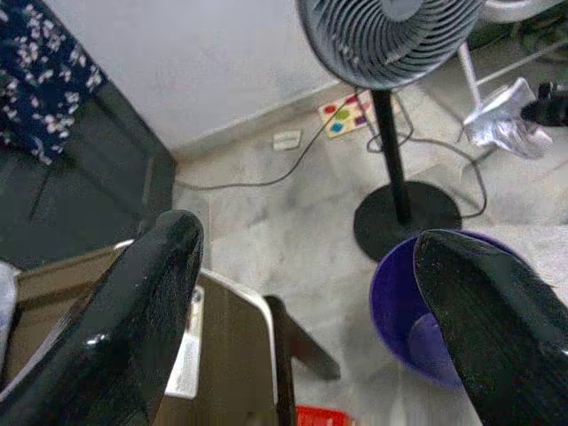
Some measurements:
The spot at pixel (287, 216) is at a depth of 112.4 centimetres.
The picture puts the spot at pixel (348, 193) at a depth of 109.4 centimetres.
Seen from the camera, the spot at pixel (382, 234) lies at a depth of 95.4 centimetres.
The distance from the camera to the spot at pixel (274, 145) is 133.2 centimetres.
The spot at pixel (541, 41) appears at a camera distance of 117.7 centimetres.
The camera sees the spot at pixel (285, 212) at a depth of 113.7 centimetres.
